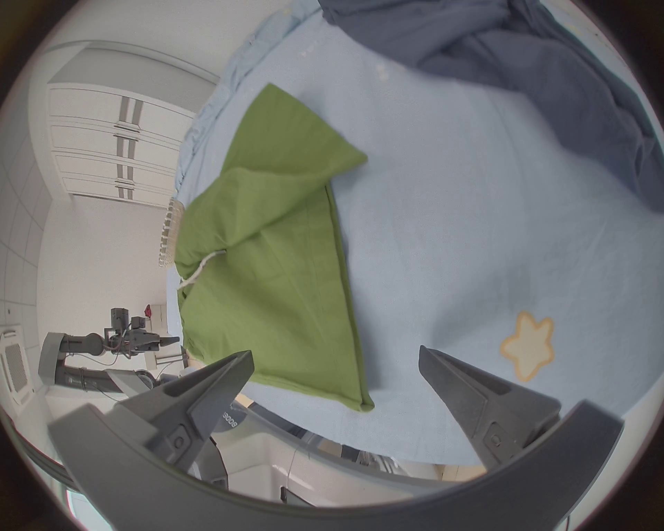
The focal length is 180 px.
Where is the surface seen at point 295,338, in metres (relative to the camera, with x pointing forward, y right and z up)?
(0.152, -0.032, -0.065)

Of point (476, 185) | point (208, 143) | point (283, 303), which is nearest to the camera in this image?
point (476, 185)

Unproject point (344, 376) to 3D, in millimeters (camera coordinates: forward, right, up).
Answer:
(122, 10, -84)

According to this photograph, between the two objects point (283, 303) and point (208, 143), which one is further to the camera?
point (208, 143)

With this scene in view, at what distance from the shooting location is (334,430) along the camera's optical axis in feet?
0.410

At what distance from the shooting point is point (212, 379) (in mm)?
56

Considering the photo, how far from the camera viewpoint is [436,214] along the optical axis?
96 millimetres

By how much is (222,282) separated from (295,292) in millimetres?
125

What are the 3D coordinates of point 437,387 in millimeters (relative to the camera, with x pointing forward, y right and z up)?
(67, 51, -58)

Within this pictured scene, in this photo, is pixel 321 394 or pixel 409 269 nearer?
pixel 409 269

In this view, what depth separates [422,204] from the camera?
0.101 meters

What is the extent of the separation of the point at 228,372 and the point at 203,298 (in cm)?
22.9

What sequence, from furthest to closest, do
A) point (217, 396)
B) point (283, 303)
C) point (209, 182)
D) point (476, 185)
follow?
point (209, 182)
point (283, 303)
point (476, 185)
point (217, 396)

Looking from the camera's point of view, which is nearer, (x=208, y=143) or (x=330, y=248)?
(x=330, y=248)

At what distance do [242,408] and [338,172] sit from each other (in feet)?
1.199

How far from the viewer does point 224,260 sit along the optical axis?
240 mm

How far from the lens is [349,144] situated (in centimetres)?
13.3

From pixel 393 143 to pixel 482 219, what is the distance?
81 mm

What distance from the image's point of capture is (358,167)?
129mm

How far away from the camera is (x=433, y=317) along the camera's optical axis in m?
0.094

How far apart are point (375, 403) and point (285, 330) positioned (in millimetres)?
98

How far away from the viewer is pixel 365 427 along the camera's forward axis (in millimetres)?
109

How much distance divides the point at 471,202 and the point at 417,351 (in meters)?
0.094
